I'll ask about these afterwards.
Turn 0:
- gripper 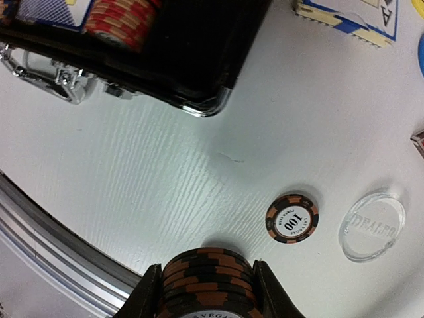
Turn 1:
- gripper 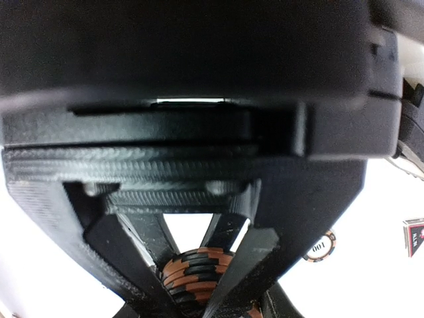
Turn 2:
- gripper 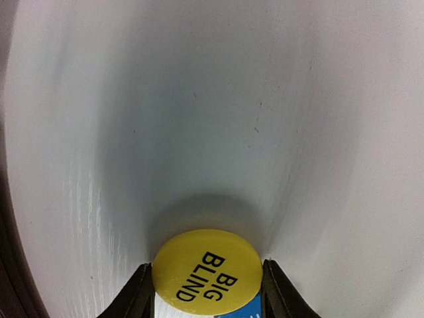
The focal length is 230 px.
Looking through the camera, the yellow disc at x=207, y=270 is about 0.086 meters away.
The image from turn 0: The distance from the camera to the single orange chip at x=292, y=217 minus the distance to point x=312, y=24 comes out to 0.033 meters.
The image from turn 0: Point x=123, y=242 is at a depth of 0.191 meters.
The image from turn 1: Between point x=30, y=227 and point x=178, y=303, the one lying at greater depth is point x=30, y=227.
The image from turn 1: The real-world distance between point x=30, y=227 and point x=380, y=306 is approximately 0.502 meters.
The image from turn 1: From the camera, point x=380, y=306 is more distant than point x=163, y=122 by 0.182 meters.
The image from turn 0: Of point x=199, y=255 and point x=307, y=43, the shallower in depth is point x=199, y=255.
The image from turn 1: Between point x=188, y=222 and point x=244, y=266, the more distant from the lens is point x=188, y=222.
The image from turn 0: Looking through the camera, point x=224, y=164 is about 0.156 meters away.
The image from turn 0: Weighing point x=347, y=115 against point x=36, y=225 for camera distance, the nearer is point x=347, y=115.
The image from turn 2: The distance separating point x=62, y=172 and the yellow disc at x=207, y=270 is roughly 0.075 meters.
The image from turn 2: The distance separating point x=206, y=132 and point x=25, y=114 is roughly 0.083 meters.
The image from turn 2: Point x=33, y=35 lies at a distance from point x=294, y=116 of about 0.120 meters.
